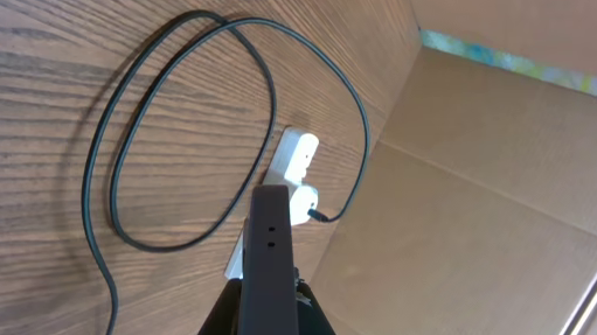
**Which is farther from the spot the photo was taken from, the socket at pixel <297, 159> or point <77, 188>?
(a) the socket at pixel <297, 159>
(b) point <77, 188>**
(a) the socket at pixel <297, 159>

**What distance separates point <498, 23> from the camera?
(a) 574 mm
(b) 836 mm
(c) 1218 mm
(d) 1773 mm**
(a) 574 mm

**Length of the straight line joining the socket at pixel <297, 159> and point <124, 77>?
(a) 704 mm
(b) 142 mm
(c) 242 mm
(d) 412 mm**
(c) 242 mm

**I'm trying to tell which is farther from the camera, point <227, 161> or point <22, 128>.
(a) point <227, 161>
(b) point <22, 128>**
(a) point <227, 161>

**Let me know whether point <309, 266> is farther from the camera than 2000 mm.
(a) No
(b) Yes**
(a) No

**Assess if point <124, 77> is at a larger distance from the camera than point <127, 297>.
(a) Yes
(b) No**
(b) No

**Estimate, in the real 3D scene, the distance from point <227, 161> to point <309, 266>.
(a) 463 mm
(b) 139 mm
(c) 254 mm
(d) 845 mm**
(a) 463 mm

